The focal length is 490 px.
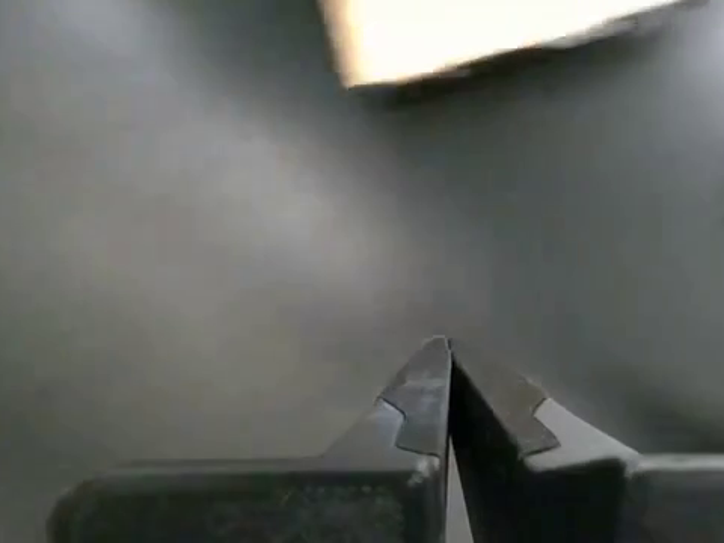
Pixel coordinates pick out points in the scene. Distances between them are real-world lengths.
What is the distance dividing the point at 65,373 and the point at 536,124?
0.308 meters

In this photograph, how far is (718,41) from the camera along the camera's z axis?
0.268 meters

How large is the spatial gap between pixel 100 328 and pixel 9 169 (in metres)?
0.107

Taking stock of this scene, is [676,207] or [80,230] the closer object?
[676,207]

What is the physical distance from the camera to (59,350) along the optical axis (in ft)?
0.982

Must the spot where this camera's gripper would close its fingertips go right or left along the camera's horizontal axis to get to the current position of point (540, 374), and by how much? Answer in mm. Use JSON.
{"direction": "right", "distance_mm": 83}

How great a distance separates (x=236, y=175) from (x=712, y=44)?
0.946ft

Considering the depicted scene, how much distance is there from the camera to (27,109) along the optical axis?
1.000 ft

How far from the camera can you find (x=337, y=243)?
0.287m

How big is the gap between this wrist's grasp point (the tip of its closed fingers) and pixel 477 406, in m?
0.031

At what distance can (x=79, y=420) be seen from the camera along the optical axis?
0.976 ft

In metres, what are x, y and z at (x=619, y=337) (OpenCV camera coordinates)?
(0.148, 0.038, 0.269)

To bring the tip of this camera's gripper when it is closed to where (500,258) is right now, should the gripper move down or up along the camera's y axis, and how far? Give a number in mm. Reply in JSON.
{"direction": "up", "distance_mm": 26}

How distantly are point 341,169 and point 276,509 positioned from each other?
0.862 ft

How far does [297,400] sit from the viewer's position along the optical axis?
11.30 inches

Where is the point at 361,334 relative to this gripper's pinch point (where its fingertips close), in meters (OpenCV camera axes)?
(-0.020, 0.017, 0.177)

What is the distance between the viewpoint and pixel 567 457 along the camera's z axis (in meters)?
0.057

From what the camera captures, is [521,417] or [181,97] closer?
[521,417]

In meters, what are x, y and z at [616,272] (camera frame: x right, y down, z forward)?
(0.146, 0.000, 0.270)

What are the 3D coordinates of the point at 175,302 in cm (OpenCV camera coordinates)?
(-10.6, 1.8, 29.4)

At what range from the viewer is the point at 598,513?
40 mm

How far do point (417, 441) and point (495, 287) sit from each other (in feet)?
0.740

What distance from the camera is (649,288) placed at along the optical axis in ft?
0.879

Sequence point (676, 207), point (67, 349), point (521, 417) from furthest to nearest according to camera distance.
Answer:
point (67, 349), point (676, 207), point (521, 417)

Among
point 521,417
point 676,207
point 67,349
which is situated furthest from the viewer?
point 67,349

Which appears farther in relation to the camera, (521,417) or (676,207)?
(676,207)
